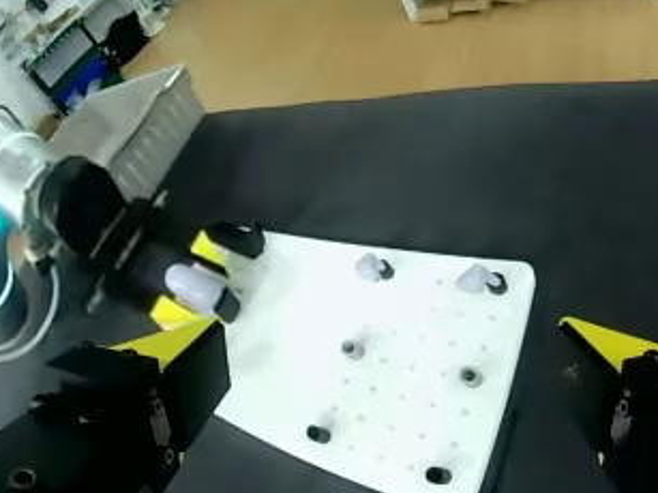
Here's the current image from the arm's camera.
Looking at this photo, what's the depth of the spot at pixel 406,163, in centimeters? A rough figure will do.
Approx. 37 centimeters.
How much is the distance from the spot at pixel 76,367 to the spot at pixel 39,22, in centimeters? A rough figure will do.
Approx. 476 centimeters.
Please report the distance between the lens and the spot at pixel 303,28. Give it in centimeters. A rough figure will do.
Approx. 239 centimeters.
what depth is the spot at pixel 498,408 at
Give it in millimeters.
Approx. 230 millimeters.
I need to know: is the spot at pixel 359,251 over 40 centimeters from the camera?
No.
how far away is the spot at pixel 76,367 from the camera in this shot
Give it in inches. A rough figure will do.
Approx. 3 inches.
